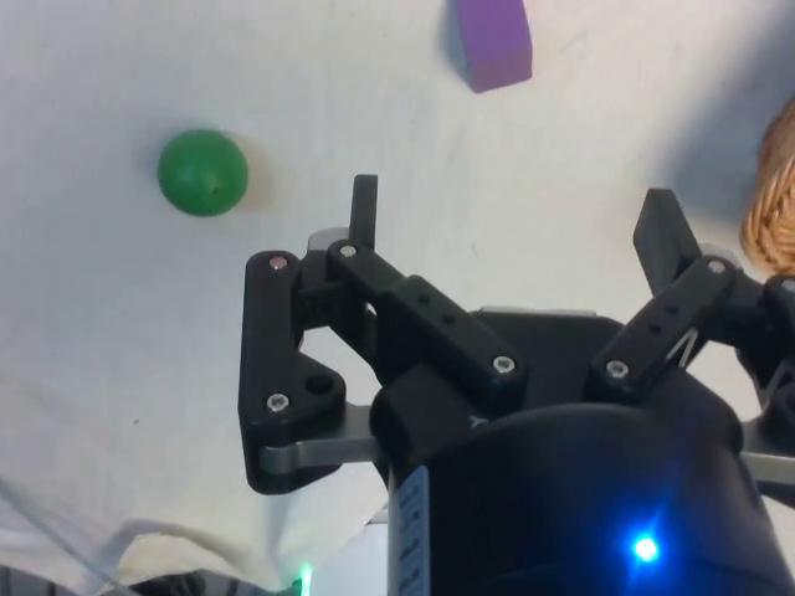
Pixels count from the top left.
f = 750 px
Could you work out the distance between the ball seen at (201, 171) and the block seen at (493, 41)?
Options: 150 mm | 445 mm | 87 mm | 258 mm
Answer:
150 mm
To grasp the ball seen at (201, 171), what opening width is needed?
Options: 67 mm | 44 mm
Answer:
44 mm
